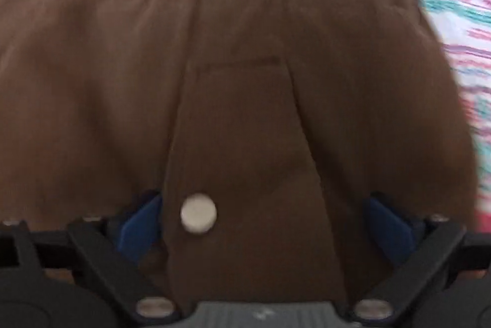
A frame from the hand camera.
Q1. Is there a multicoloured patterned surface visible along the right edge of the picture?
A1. Yes, there is.

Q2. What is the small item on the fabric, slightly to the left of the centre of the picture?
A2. A pale round button or snap

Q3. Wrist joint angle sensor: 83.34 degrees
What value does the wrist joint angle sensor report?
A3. 83.34 degrees

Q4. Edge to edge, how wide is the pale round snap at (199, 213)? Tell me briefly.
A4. Best guess: 1.3 cm.

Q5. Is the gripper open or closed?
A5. The gripper is open.

